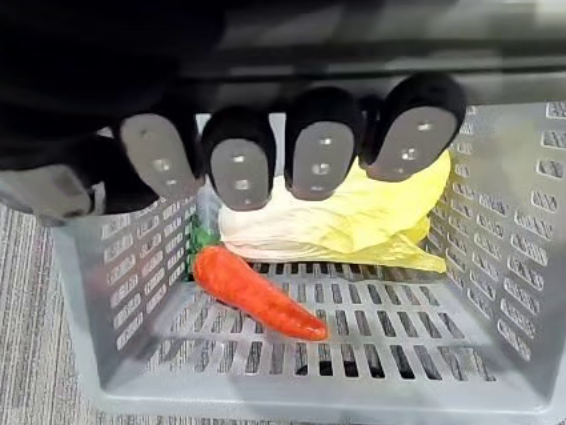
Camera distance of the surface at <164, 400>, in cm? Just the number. 23.3
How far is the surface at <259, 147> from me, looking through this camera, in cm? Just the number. 8.0
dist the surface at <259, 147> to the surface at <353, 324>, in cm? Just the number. 25.3
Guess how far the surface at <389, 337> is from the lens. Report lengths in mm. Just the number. 290
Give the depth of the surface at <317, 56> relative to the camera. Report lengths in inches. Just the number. 2.7
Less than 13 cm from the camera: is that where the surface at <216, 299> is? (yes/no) no
